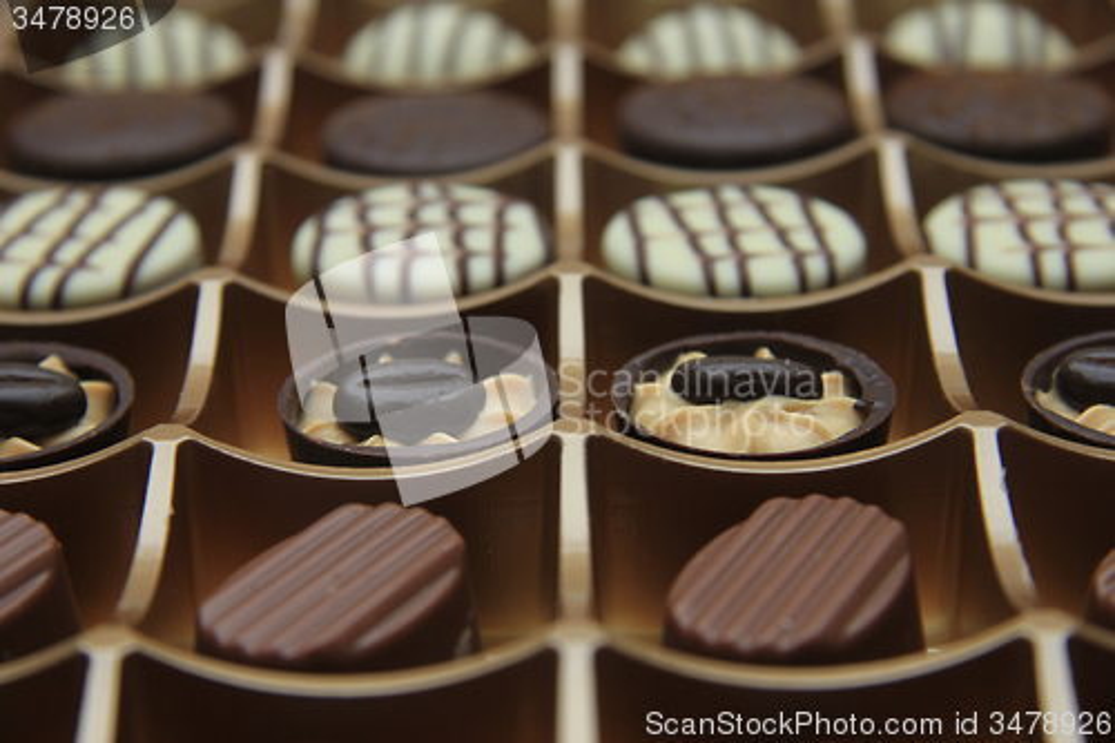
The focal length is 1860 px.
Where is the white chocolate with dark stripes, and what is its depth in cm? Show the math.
Position in the image: (413, 266)
Opposite edges: (293, 251), (549, 235)
Size in pixels = √((549 - 293)² + (251 - 235)²) = 256 px
Actual size ≈ 3.1 cm
Distance = focal length · actual size / size in pixels = 1860 · 3.1 / 256 = 22.5 cm
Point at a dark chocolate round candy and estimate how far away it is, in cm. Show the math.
Position in the image: (732, 121)
Opposite edges: (621, 126), (850, 117)
Size in pixels = √((850 - 621)² + (126 - 117)²) = 229 px
Actual size ≈ 3.1 cm
Distance = focal length · actual size / size in pixels = 1860 · 3.1 / 229 = 25.2 cm
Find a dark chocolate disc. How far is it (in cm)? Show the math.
Position in the image: (409, 400)
Opposite edges: (333, 404), (487, 396)
Size in pixels = √((487 - 333)² + (404 - 396)²) = 154 px
Actual size ≈ 1.6 cm
Distance = focal length · actual size / size in pixels = 1860 · 1.6 / 154 = 19.3 cm
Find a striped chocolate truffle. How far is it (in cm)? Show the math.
Position in the image: (348, 596)
Opposite edges: (199, 623), (467, 576)
Size in pixels = √((467 - 199)² + (623 - 576)²) = 272 px
Actual size ≈ 2.4 cm
Distance = focal length · actual size / size in pixels = 1860 · 2.4 / 272 = 16.4 cm
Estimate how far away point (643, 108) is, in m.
0.26
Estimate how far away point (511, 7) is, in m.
0.29
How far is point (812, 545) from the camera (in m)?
0.17
